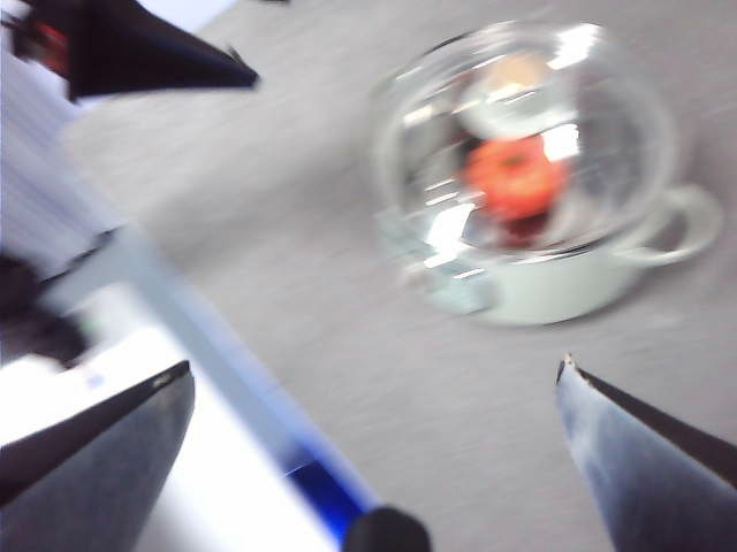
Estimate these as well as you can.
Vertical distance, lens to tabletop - 467mm
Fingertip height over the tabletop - 340mm
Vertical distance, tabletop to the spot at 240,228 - 0mm
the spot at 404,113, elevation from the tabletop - 121mm
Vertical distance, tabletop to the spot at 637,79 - 139mm
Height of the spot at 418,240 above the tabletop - 127mm
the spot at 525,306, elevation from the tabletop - 69mm
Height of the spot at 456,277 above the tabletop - 105mm
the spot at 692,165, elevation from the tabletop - 0mm
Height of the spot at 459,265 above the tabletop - 120mm
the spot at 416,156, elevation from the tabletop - 76mm
